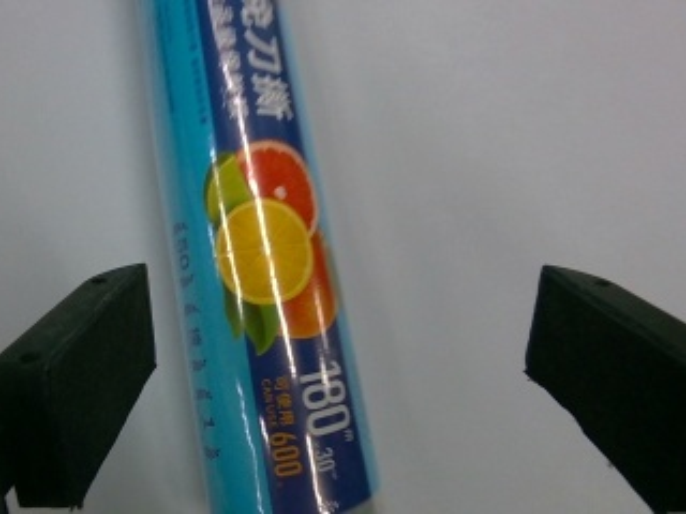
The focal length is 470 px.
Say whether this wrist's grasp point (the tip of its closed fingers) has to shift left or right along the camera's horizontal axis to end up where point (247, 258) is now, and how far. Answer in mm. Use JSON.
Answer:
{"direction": "left", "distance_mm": 28}

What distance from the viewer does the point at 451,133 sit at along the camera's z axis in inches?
9.71

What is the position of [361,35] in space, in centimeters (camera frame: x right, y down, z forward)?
(0.9, -11.5, 24.2)

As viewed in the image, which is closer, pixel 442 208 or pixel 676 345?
pixel 676 345

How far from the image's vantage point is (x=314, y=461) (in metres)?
0.134

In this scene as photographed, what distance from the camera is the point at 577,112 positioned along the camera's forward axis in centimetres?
27.9

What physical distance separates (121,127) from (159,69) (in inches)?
1.87

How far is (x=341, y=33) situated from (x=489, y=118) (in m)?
0.090

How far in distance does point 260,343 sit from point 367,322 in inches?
3.16

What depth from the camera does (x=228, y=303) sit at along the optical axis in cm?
14.0

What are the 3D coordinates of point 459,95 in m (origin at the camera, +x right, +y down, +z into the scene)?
(0.061, -0.086, 0.254)

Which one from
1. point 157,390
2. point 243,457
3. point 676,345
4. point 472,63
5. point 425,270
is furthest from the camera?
point 472,63

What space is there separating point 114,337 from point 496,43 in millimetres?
266

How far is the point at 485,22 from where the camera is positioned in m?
0.271

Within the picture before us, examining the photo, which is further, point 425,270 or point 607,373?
point 425,270

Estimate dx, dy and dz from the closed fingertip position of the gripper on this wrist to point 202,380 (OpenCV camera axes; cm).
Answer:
(-4.2, 3.2, 2.9)

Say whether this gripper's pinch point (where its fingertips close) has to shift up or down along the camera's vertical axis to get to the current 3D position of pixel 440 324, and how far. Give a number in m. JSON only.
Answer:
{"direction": "down", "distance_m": 0.025}

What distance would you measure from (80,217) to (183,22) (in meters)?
0.086

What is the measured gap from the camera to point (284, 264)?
14.5 centimetres

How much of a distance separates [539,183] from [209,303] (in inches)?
7.64

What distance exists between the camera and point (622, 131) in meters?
0.287

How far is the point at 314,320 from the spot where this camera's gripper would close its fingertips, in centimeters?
3.5

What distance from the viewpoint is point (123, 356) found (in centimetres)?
8.1

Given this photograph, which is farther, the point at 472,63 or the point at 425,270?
the point at 472,63

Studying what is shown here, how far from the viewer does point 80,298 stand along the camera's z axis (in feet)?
0.249

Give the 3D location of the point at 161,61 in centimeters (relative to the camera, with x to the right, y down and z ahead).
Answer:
(-6.3, -6.9, 15.7)

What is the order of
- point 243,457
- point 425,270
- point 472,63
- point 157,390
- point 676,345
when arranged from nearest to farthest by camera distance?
point 676,345 → point 243,457 → point 157,390 → point 425,270 → point 472,63
